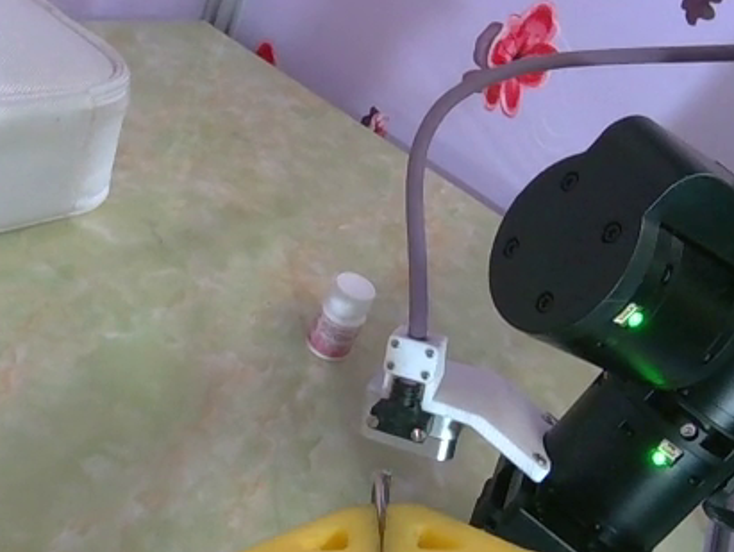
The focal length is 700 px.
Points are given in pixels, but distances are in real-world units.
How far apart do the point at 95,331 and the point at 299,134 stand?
364 millimetres

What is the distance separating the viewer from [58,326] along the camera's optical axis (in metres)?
0.37

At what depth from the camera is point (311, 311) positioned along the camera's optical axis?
473 millimetres

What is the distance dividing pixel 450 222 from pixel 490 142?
15.1cm

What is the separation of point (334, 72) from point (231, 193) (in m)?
0.35

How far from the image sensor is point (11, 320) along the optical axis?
36.4 cm

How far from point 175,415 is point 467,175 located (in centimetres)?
52.2

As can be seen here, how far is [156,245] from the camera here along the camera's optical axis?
18.20 inches

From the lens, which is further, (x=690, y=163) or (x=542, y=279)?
(x=542, y=279)

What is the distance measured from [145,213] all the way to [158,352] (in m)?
0.14

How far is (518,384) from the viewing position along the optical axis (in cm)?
50.1

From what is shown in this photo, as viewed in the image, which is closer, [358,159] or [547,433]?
[547,433]

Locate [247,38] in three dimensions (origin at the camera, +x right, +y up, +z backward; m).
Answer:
(-0.152, 0.303, -0.894)

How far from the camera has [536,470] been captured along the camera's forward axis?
0.25 m

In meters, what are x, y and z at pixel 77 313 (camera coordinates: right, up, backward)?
(-0.159, -0.021, -0.386)

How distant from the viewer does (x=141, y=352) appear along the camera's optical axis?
38.2 centimetres

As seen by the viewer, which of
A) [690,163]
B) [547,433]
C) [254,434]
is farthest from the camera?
[254,434]

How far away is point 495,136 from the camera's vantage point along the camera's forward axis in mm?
768

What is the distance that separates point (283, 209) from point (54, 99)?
0.21m

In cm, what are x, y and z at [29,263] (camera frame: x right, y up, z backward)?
(-19.4, 0.7, -40.3)

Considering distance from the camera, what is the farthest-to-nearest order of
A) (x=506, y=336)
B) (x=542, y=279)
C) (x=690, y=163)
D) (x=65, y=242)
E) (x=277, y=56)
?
(x=277, y=56) > (x=506, y=336) > (x=65, y=242) > (x=542, y=279) > (x=690, y=163)

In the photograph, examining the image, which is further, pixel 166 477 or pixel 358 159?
pixel 358 159

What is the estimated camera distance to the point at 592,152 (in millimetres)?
207
